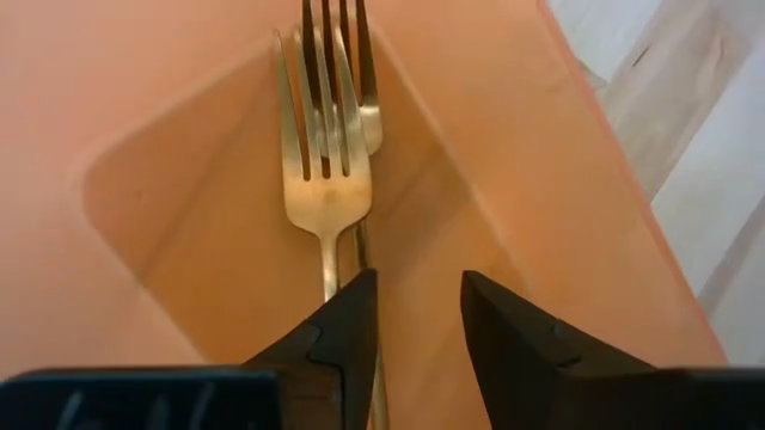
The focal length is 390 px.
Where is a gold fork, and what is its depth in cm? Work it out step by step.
Position in the image: (328, 192)
Edge pixels: (282, 166), (368, 161)
Span in pixels = √((368 - 282)² + (166 - 161)²) = 86 px
Physical span ≈ 2.6 cm
Distance from the camera = focal length × physical span / span in pixels = 390 × 2.6 / 86 = 11.8 cm
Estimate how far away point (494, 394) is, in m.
0.08
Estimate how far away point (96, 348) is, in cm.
12.3
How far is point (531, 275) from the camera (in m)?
0.14
